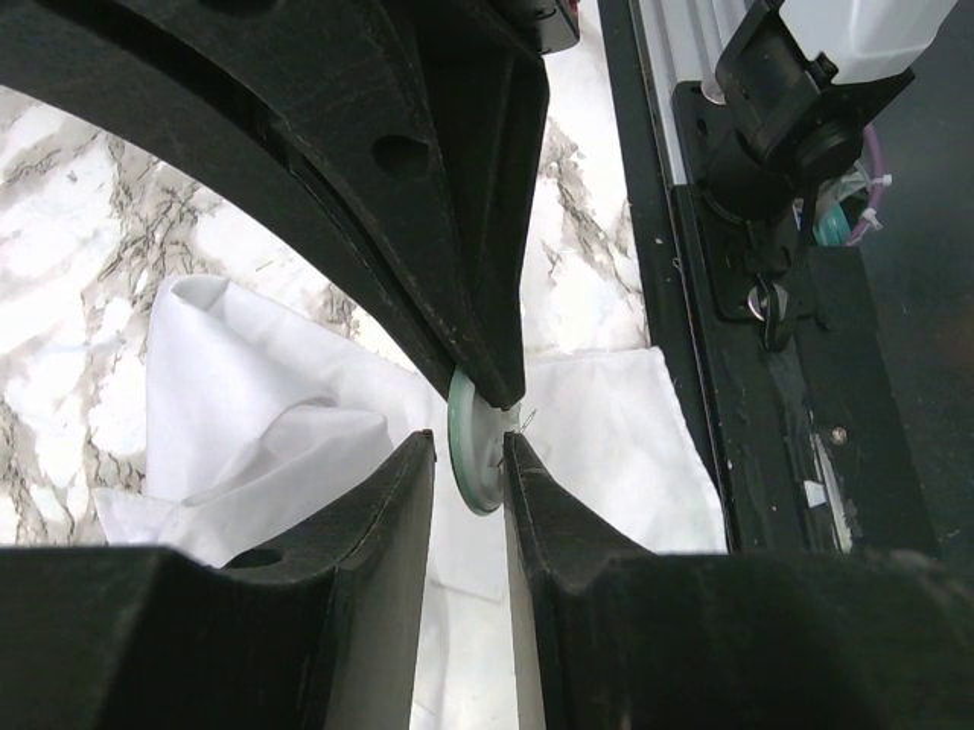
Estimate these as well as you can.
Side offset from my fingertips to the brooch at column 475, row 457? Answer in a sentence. Measured sideways from the fingers, the position of the brooch at column 475, row 457 is 0.3 cm right.
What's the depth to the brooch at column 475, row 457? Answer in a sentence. The camera sees the brooch at column 475, row 457 at a depth of 13.5 cm.
